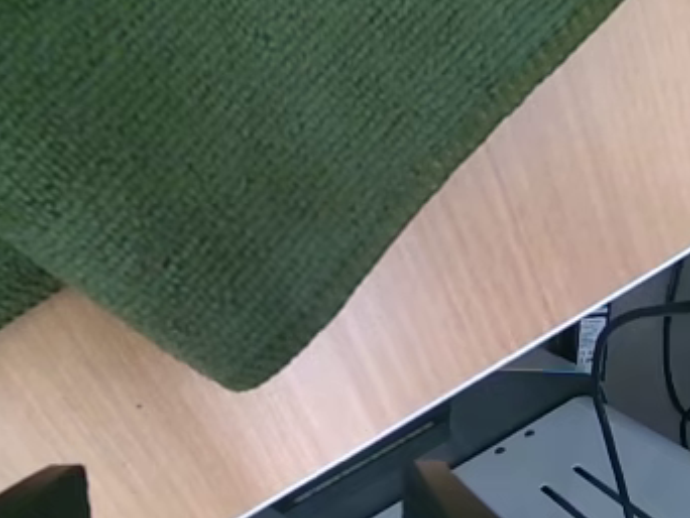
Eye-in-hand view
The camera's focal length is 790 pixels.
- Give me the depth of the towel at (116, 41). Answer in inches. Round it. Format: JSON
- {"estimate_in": 5}
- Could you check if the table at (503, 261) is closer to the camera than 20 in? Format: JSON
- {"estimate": true}
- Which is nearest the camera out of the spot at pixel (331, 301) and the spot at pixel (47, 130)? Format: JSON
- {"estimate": "spot at pixel (47, 130)"}
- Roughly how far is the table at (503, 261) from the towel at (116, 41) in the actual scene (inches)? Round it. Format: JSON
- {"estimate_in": 4}
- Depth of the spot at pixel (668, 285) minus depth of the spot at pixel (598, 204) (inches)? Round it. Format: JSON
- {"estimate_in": 36}
